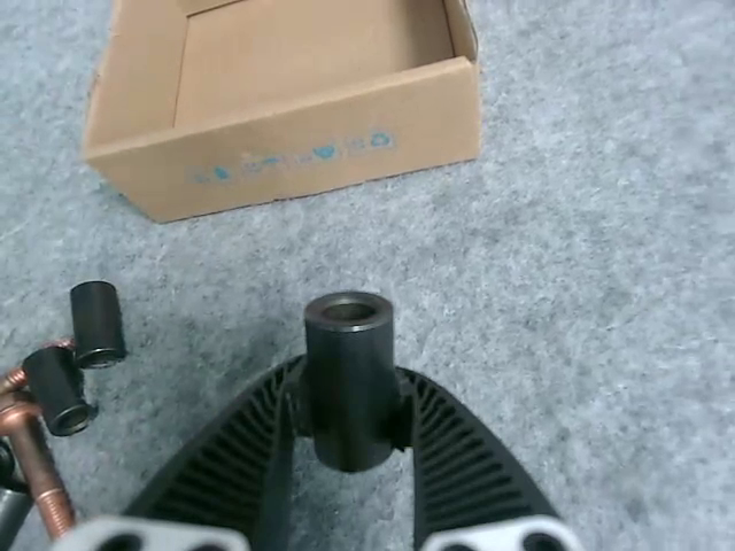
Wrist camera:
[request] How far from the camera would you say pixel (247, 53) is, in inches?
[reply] Close to 11.0 inches.
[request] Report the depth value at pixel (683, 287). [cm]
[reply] 17.7 centimetres or so.
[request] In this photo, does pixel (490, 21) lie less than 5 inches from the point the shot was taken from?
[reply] no
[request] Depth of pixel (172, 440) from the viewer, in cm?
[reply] The depth is 19.3 centimetres.
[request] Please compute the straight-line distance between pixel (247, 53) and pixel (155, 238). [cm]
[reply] About 11.5 centimetres, straight-line.
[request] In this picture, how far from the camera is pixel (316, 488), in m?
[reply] 0.174 metres, roughly.
